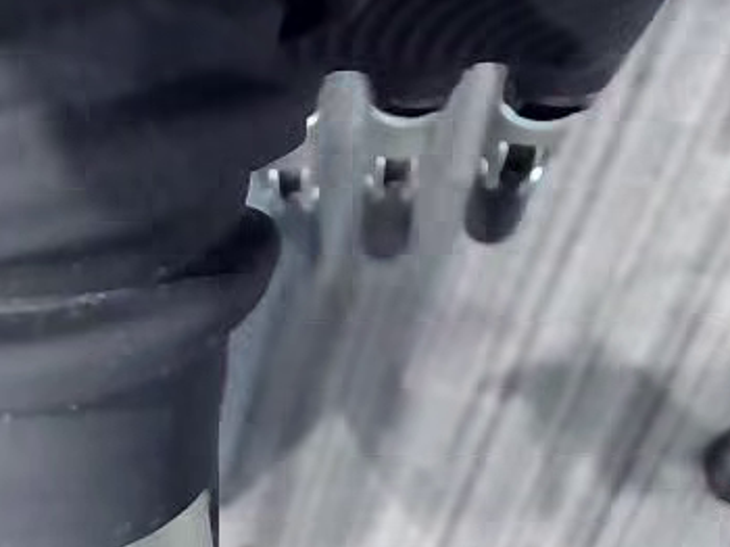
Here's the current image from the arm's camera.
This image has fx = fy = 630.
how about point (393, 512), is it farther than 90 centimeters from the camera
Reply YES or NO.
NO.
